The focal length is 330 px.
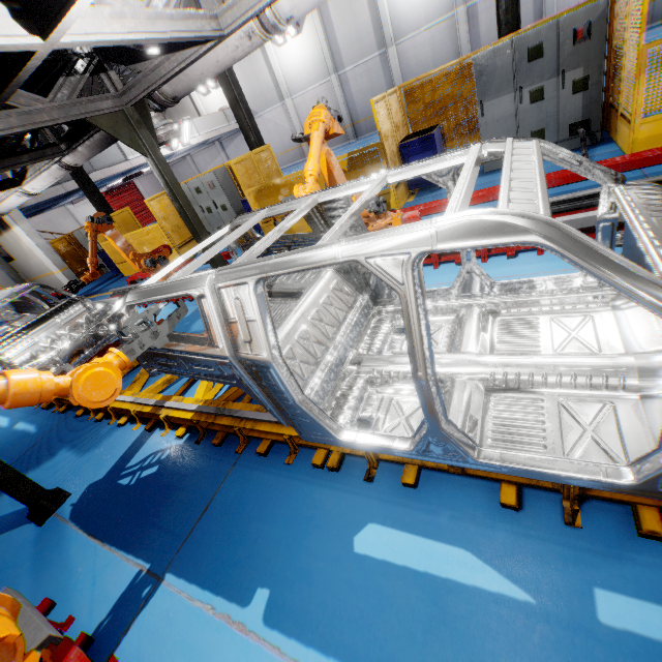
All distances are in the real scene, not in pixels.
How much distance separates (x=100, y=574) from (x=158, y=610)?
2.70 ft

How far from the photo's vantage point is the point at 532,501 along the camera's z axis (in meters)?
2.09

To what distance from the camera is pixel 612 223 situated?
93.2 inches

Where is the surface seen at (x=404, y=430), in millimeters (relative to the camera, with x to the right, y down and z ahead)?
(547, 738, 2447)

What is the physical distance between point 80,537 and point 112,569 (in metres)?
0.72

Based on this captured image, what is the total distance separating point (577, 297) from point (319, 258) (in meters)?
2.37

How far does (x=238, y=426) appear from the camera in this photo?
3338mm

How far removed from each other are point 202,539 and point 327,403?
59.3 inches

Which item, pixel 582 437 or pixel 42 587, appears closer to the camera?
pixel 582 437

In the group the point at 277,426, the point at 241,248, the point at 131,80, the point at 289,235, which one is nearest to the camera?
the point at 277,426

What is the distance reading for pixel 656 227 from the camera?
169 cm

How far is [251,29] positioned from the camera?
358 centimetres

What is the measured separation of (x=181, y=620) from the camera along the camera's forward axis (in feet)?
7.48

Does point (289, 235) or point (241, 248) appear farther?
point (241, 248)

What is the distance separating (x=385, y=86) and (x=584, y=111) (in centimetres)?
1911

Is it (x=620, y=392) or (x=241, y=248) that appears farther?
(x=241, y=248)

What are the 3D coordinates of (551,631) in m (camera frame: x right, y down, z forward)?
(1.08, 1.47, 1.62)

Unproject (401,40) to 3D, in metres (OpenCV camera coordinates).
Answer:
(4.21, -17.23, 19.66)

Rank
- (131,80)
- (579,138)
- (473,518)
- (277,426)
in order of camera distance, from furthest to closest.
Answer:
1. (579,138)
2. (131,80)
3. (277,426)
4. (473,518)

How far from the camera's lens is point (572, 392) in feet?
7.13

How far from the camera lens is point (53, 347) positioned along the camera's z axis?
5.80m

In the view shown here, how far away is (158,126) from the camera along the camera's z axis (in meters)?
4.88

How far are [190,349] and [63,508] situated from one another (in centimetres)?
301
